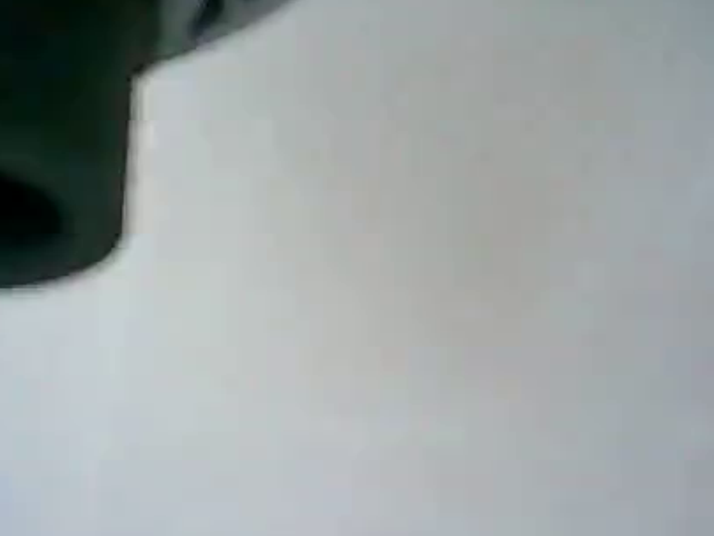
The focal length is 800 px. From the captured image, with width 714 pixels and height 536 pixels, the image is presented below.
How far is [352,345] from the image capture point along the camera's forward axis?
0.920 ft

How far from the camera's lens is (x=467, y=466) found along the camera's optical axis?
0.861ft

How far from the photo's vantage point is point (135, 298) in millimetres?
283

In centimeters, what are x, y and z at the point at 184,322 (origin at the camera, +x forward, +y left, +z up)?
(27.9, 6.1, -1.9)

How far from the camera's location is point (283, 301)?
0.287 meters

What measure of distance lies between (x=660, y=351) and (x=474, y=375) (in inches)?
2.62

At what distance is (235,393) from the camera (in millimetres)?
268

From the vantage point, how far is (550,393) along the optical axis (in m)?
0.278

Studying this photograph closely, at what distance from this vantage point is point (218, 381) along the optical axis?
27.0cm

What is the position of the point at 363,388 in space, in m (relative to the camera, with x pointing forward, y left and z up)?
(0.273, -0.002, -0.041)

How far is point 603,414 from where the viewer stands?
10.89 inches

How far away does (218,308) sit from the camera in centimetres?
28.3

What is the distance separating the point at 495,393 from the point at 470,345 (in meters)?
0.019

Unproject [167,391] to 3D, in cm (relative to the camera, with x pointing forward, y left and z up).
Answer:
(26.6, 6.4, -4.2)
